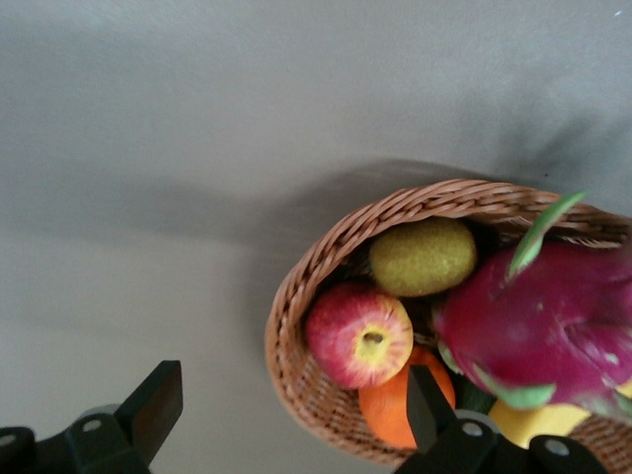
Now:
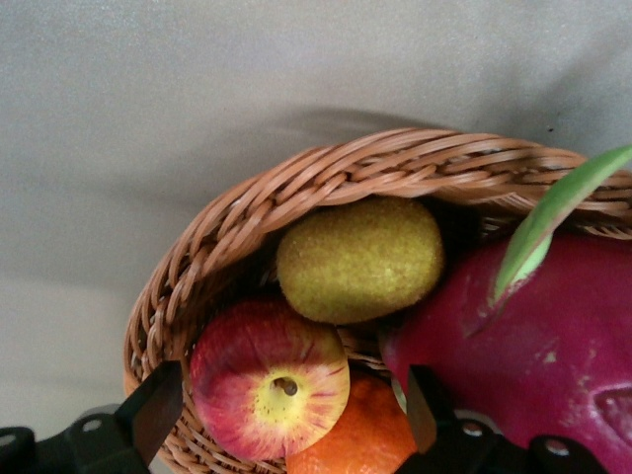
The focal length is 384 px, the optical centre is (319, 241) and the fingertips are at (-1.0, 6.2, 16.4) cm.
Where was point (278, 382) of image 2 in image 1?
[368, 336]
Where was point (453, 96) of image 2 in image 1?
[481, 153]
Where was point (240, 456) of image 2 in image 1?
[344, 382]
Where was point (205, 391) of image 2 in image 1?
[326, 338]
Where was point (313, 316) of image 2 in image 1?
[396, 290]
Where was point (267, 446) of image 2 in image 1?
[361, 377]
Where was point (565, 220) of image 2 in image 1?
[548, 231]
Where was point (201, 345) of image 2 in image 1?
[318, 309]
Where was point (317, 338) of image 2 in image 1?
[395, 306]
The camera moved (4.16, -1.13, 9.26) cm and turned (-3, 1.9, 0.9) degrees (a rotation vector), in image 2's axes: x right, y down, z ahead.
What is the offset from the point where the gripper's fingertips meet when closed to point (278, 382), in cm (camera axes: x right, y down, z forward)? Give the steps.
Match in image 1: (368, 336)
Lens distortion: small
Without the rotation = (368, 336) rotated by (3, -1.9, -0.9) degrees = (356, 314)
Disparity in x = 356 − 278 = 78 px
Pixels from centre = 356 − 319 = 37 px
Depth = (focal length × move right − pixels from centre × move ahead) ÷ disparity = (384 × 4.16 − 37 × 9.26) ÷ 78 = (1597.44 − 342.62) ÷ 78 = 1254.82 ÷ 78 = 16.1 cm
Right of the camera = (x − centre x) × depth ÷ focal length = (278 − 319) × 16.1 ÷ 384 = -1.7 cm
Down from the camera = (y − centre y) × depth ÷ focal length = (382 − 241) × 16.1 ÷ 384 = 5.9 cm
From the fingertips = (right, down, depth) − fingertips = (-1.7, 5.9, 16.1) − (-1.0, 6.2, 16.4) = (-0.7, -0.3, -0.3) cm
If I closed now, would that point be between the fingertips? yes
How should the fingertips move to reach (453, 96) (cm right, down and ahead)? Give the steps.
Match in image 1: (481, 153)
Lens distortion: small
Without the rotation = (481, 153) rotated by (3, -1.9, -0.9) degrees = (467, 130)
Disparity in y = 130 − 96 = 34 px
Pixels from centre = 130 − 241 = -111 px
Depth = (focal length × move down − pixels from centre × move ahead) ÷ disparity = (384 × (-1.13) − (-111) × 9.26) ÷ 34 = (-433.92 − (-1027.86)) ÷ 34 = 593.94 ÷ 34 = 17.5 cm
Right of the camera = (x − centre x) × depth ÷ focal length = (453 − 319) × 17.5 ÷ 384 = 6.1 cm
Down from the camera = (y − centre y) × depth ÷ focal length = (96 − 241) × 17.5 ÷ 384 = -6.6 cm
From the fingertips = (right, down, depth) − fingertips = (6.1, -6.6, 17.5) − (-1.0, 6.2, 16.4) = (7.1, -12.8, 1.1) cm
If I closed now, would that point be between the fingertips? no
